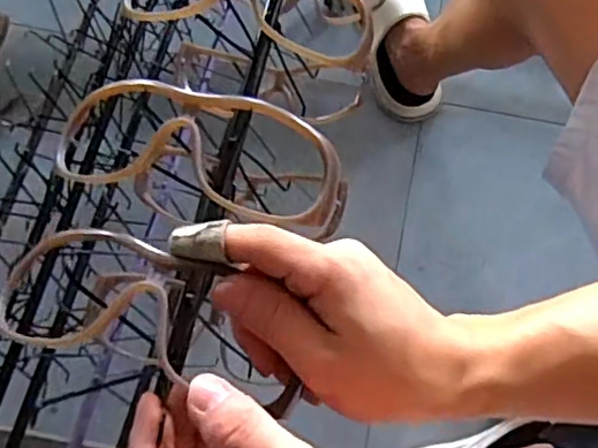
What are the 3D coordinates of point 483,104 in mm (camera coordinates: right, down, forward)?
(252, -163, 849)

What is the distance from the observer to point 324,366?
0.920 feet

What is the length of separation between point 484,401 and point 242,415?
107mm

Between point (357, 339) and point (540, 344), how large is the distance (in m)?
0.09

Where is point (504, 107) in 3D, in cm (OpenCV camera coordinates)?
(28.0, -15.8, 84.5)

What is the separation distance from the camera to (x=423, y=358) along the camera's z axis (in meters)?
0.28

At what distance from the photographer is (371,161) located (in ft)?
2.72

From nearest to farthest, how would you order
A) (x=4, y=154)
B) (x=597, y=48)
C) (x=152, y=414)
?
(x=152, y=414) < (x=597, y=48) < (x=4, y=154)

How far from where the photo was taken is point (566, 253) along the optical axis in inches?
31.34

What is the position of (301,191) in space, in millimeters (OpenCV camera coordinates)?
(5, -42, 808)

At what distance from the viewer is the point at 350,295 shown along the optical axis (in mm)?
275

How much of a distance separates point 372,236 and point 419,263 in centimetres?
6.8

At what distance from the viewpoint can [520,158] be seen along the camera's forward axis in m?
0.83

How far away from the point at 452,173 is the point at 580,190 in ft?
1.18

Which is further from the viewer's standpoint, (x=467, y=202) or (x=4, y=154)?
(x=467, y=202)

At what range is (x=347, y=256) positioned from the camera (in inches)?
11.25

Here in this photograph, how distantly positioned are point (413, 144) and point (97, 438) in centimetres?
48.5

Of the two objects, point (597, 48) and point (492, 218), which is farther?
point (492, 218)

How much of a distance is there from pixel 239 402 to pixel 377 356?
0.190ft

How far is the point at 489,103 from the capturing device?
2.782 ft

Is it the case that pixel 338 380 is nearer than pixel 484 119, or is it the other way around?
pixel 338 380

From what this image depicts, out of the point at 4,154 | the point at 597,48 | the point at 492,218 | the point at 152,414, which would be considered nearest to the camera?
the point at 152,414

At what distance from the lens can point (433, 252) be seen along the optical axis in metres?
0.81
